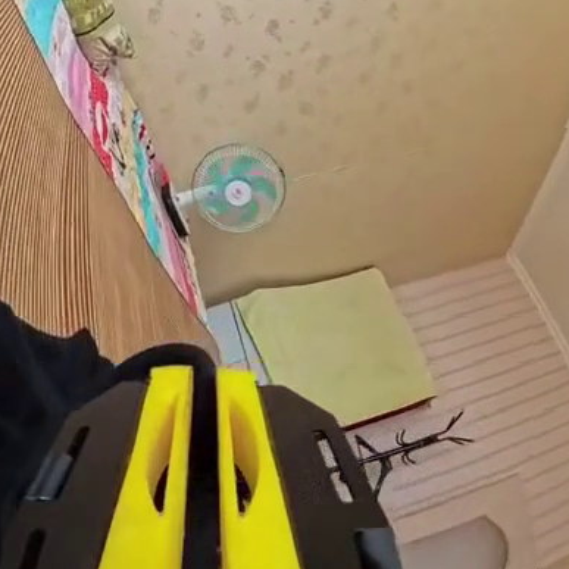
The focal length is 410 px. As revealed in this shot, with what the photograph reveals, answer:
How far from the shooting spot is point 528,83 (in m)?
2.136

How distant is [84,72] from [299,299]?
6.739 ft

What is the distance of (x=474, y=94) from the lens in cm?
214.2

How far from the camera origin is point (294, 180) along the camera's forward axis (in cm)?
229.3

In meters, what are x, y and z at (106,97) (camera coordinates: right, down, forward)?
(-0.542, -0.632, 1.217)

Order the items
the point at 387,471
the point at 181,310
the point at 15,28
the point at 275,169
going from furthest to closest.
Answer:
the point at 387,471 → the point at 275,169 → the point at 181,310 → the point at 15,28

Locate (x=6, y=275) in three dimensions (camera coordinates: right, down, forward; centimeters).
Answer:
(-30.0, -2.3, 38.9)

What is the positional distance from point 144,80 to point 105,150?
0.744m

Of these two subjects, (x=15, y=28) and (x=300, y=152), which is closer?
(x=15, y=28)

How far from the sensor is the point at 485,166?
102.45 inches

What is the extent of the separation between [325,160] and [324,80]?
479 mm

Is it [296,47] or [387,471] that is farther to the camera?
[387,471]

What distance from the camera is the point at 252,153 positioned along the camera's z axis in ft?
5.784

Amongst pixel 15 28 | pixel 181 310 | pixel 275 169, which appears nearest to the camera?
pixel 15 28

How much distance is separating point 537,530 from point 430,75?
2893mm

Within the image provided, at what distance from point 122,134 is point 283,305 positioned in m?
1.741

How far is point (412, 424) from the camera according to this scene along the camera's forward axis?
272.9 centimetres

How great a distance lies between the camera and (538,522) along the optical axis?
2328 millimetres

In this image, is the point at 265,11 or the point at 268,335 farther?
the point at 268,335

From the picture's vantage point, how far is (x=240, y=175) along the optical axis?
5.830 ft

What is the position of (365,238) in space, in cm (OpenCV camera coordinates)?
(55.3, -31.9, 285.4)

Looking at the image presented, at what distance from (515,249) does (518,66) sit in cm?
176.2

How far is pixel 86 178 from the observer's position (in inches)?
30.79
